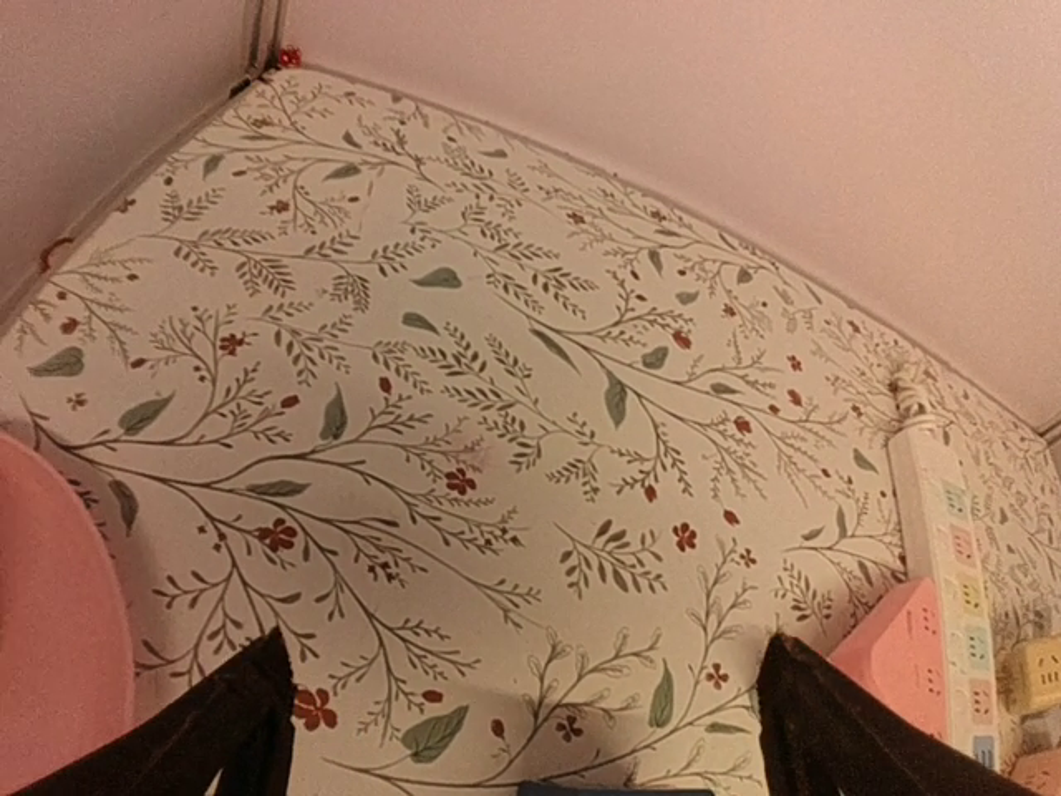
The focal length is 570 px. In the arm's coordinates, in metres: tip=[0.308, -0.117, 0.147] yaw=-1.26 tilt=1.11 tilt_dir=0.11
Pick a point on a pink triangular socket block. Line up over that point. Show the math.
Pink triangular socket block: at (892, 654)
Spot straight below the gripper: (401, 710)
Offset right in the picture: about 0.252 m
Offset up in the picture: about 0.012 m
Picture right, in the arm's axes = (cos(yaw), sin(yaw)) = (cos(-1.26), sin(-1.26)) = (0.306, -0.952)
Picture up, in the arm's axes = (-sin(yaw), cos(yaw)) = (0.952, 0.306)
Move = offset right * picture right + offset up * picture up = 0.252 * (0.306, -0.952) + 0.012 * (0.952, 0.306) = (0.089, -0.236) m
New position = tip + move = (0.308, -0.117) + (0.089, -0.236) = (0.397, -0.353) m
Distance to move = sqrt(0.089^2 + (-0.236)^2) = 0.252 m
Already lined up (within 0.02 m)? 0.252 >= 0.02, so no
